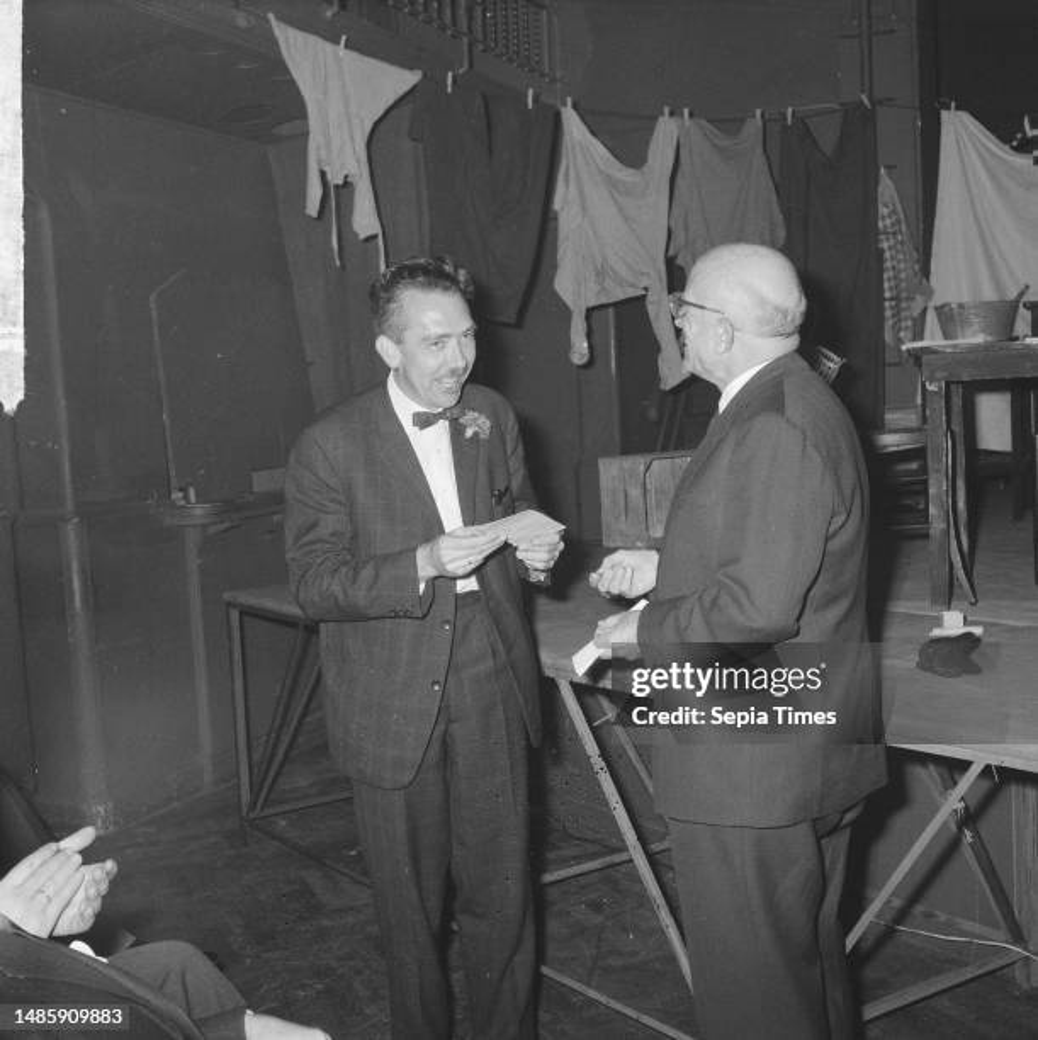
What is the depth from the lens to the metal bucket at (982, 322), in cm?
337.3
